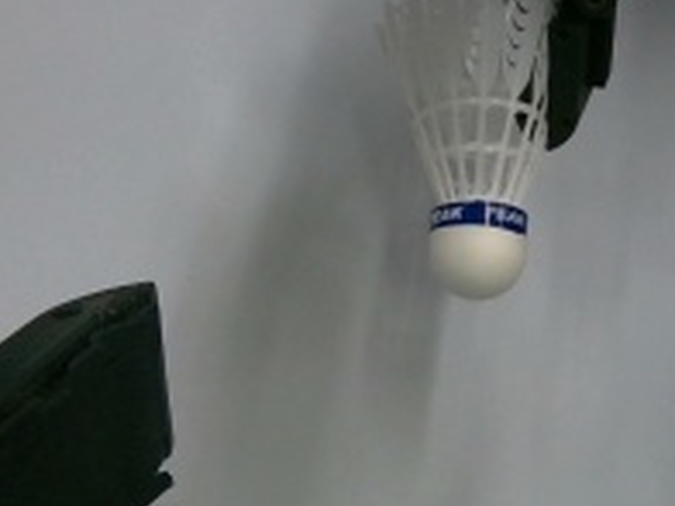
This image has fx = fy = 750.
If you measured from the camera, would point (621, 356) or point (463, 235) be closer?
point (463, 235)
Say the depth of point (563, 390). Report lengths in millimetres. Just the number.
254
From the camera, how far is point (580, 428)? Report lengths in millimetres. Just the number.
248
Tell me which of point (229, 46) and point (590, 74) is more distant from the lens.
point (229, 46)
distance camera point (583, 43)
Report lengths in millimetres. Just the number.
186
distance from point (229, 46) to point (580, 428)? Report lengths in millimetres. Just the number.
223
